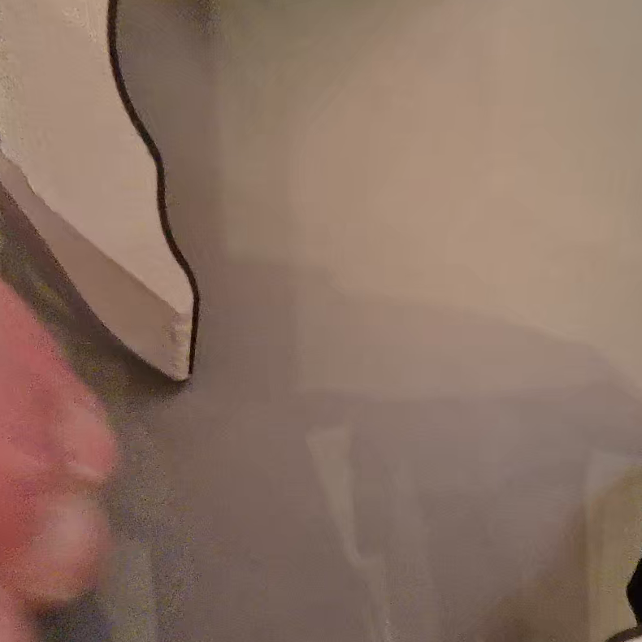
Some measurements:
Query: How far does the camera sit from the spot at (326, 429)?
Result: Roughly 13.9 centimeters
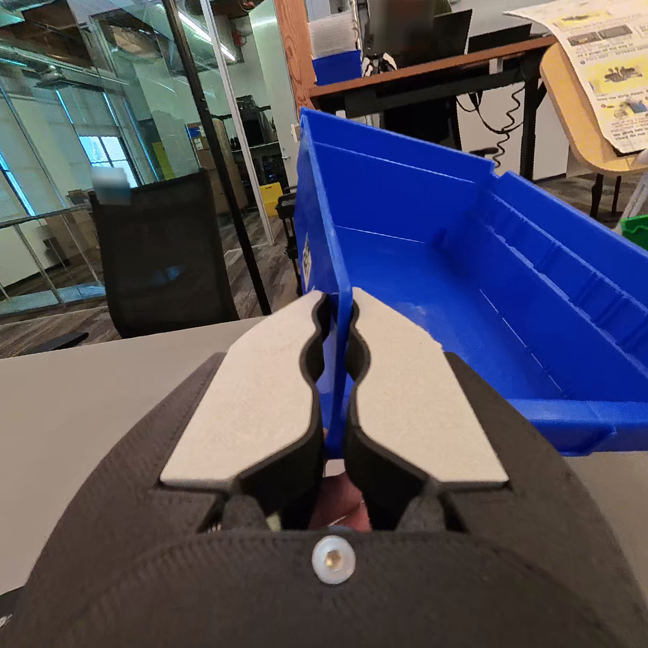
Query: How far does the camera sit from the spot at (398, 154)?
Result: Roughly 33.2 centimeters
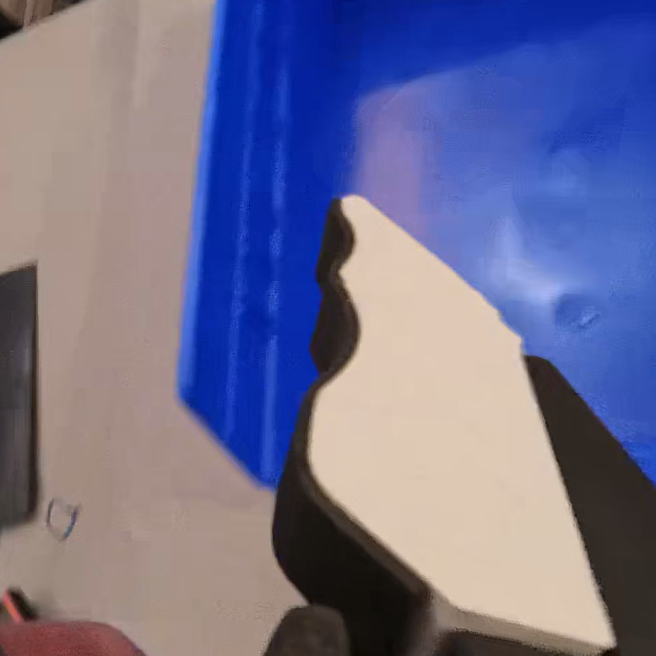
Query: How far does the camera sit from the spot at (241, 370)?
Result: Roughly 23.4 centimeters
